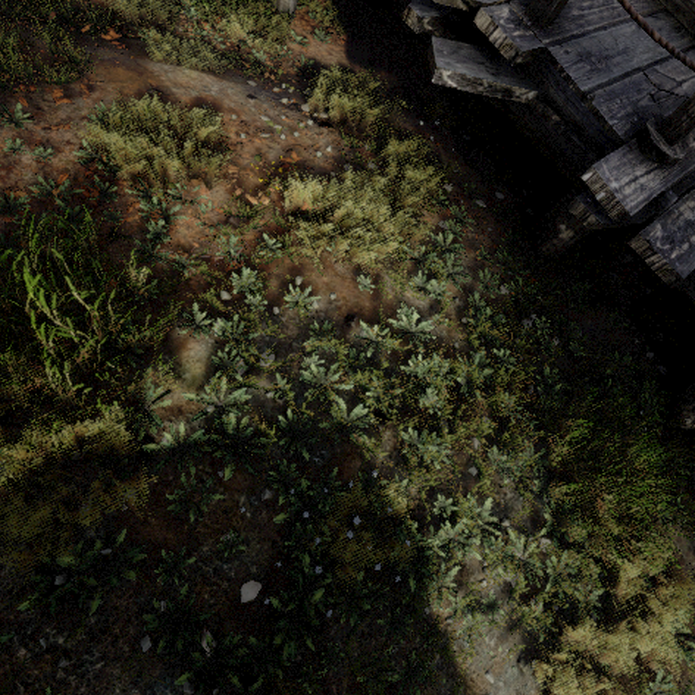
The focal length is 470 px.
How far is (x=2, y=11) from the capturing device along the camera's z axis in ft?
14.2

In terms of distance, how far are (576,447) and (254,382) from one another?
252 centimetres

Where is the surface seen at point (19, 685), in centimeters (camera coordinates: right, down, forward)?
(-158, 164, 245)

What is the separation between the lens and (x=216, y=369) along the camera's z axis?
131 inches

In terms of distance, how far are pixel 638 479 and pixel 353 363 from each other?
7.75 ft

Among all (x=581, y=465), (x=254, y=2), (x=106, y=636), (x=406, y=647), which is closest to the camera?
(x=106, y=636)

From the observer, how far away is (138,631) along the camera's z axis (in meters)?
2.68

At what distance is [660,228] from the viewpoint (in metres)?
3.66

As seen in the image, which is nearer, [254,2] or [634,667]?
[634,667]

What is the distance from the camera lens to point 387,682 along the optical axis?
3.01 metres

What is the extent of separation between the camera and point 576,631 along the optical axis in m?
3.37

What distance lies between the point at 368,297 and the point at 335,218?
2.49ft

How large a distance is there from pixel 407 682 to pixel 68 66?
5.51 m

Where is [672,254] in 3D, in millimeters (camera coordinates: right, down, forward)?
(2591, -739, 3548)

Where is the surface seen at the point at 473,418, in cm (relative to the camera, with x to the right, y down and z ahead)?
(103, 56, 374)

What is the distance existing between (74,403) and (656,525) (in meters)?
4.34

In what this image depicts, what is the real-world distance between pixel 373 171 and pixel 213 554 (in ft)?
12.1

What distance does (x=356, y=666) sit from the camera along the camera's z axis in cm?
286

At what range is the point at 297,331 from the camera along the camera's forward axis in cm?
362

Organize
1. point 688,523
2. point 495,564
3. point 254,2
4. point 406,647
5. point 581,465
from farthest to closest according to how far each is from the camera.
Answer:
point 254,2 > point 688,523 > point 581,465 > point 495,564 > point 406,647

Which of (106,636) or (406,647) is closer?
(106,636)

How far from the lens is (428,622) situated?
3187mm
